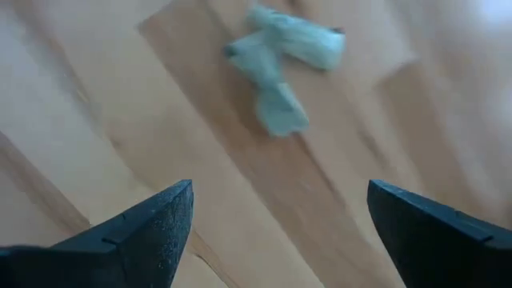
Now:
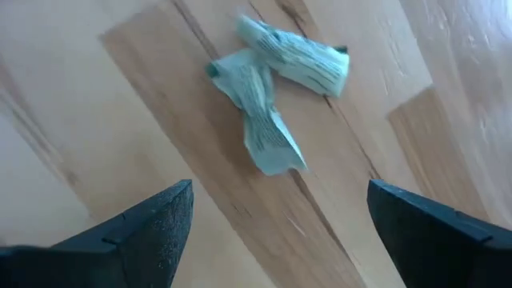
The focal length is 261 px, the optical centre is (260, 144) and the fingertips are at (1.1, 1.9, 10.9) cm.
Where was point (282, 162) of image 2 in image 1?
[287, 125]
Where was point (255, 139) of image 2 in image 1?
[265, 106]
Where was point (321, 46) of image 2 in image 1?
[319, 27]
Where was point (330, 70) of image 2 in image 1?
[327, 46]
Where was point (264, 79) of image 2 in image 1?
[272, 56]
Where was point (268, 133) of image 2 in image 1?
[275, 101]
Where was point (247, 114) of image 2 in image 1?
[258, 86]
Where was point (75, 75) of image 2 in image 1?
[117, 58]
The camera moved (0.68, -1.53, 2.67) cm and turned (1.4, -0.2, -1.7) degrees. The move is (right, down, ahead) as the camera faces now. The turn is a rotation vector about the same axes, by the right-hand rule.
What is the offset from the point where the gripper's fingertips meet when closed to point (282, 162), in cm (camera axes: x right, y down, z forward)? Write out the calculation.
Match in image 1: (287, 125)
Lens distortion: small
Without the rotation = (287, 125) rotated by (-1.4, 0.2, 1.7) degrees = (288, 132)
Shift in y = 132 - 162 = -30 px
Pixels from centre = 132 - 144 = -12 px
Depth = (focal length × move down - pixels from centre × move ahead) / shift = (261 × (-1.53) - (-12) × 2.67) / (-30) = (-399.33 - (-32.04)) / (-30) = -367.29 / (-30) = 12.2 cm
Right of the camera = (x - centre x) × depth / focal length = (282 - 260) × 12.2 / 261 = 1.0 cm
Down from the camera = (y - centre y) × depth / focal length = (162 - 144) × 12.2 / 261 = 0.8 cm
Offset = (right, down, depth) - fingertips = (1.0, 0.8, 12.2) - (1.1, 1.9, 10.9) = (-0.1, -1.1, 1.3) cm
Between the fingers? no
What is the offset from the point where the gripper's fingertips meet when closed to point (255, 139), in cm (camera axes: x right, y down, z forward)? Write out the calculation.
Match in image 1: (265, 106)
Lens distortion: small
Without the rotation = (265, 106) rotated by (-1.4, 0.2, 1.7) degrees = (267, 113)
Shift in y = 113 - 139 = -26 px
Pixels from centre = 113 - 144 = -31 px
Depth = (focal length × move down - pixels from centre × move ahead) / shift = (261 × (-1.53) - (-31) × 2.67) / (-26) = (-399.33 - (-82.77)) / (-26) = -316.56 / (-26) = 12.2 cm
Right of the camera = (x - centre x) × depth / focal length = (255 - 260) × 12.2 / 261 = -0.2 cm
Down from the camera = (y - centre y) × depth / focal length = (139 - 144) × 12.2 / 261 = -0.2 cm
Offset = (right, down, depth) - fingertips = (-0.2, -0.2, 12.2) - (1.1, 1.9, 10.9) = (-1.3, -2.1, 1.3) cm
Between the fingers? no
